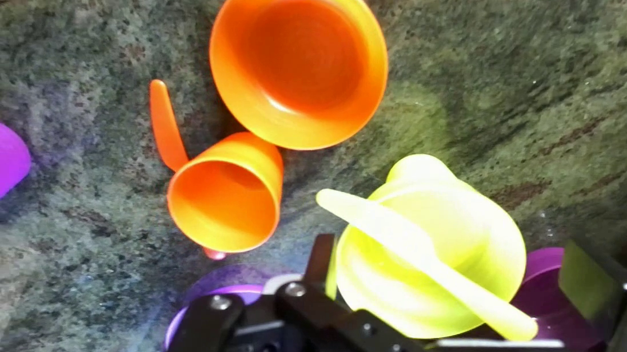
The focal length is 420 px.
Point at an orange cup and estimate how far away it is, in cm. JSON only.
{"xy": [228, 193], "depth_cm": 36.0}
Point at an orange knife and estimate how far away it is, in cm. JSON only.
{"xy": [166, 125], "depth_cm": 34.9}
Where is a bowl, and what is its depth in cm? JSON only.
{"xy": [300, 131], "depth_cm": 32.8}
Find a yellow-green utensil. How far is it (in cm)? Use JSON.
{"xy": [423, 259], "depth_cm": 25.5}
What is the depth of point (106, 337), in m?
0.471
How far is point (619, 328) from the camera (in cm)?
9.4
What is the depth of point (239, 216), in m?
0.344
